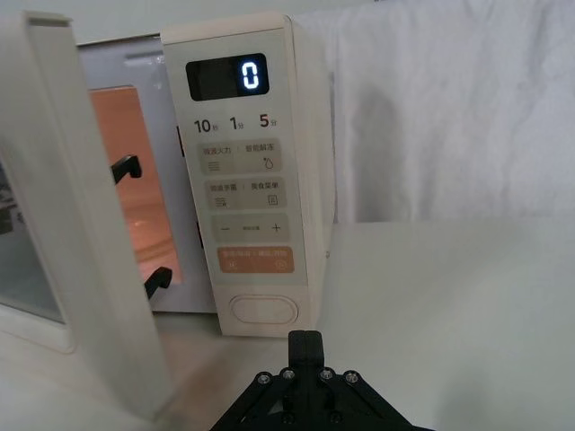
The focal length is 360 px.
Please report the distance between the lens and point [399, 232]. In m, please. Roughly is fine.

0.49 m

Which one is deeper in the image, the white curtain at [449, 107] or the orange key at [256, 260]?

The white curtain

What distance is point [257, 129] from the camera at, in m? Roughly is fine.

0.23 m

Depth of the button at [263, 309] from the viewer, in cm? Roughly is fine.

29 cm

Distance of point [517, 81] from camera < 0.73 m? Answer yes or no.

Yes

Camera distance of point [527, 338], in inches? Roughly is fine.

11 in

